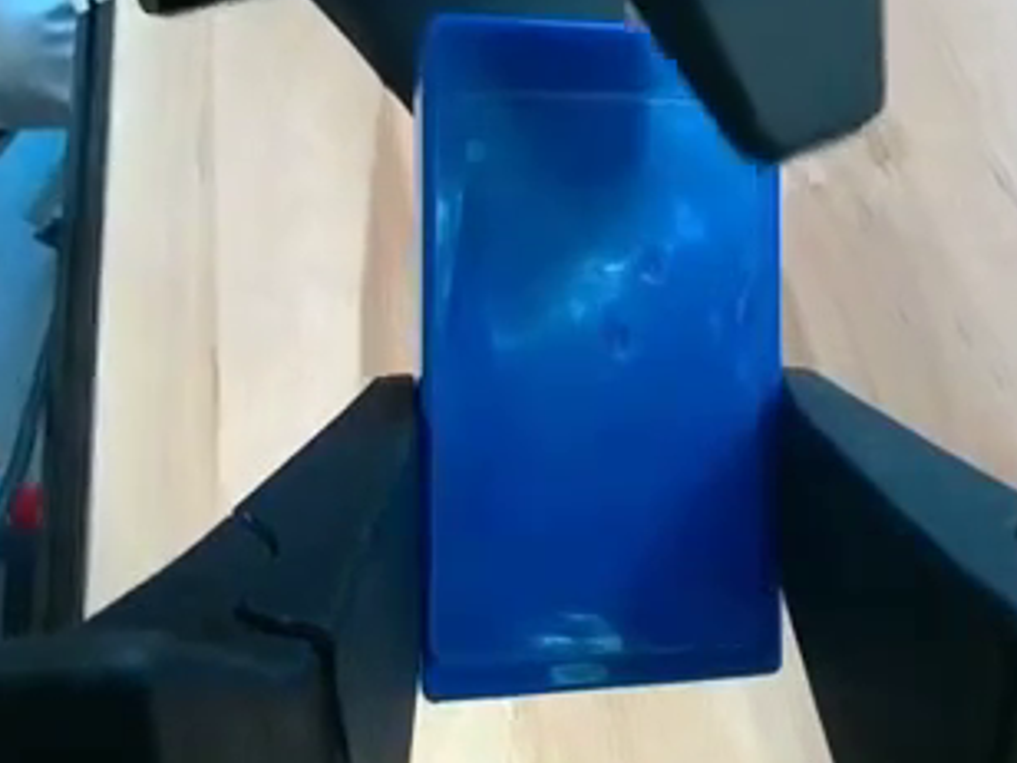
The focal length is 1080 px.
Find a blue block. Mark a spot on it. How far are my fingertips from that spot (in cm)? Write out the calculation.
Where the fingertips would meet: at (618, 412), depth ≈ 10.9 cm
Blue block: at (599, 213), depth ≈ 10.3 cm
Ahead = object depth − fingertip depth = 10.3 − 10.9 = -0.6 cm
Right of the fingertips ≈ -0.2 cm
Down from the fingertips ≈ -2.0 cm
Straight-line distance = √(ahead² + right² + down²) = √((-0.6)² + (-0.2)² + (-2.0)²) = 2.1 cm
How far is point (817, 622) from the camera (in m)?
0.09
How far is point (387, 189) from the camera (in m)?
0.34
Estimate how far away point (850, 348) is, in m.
0.25
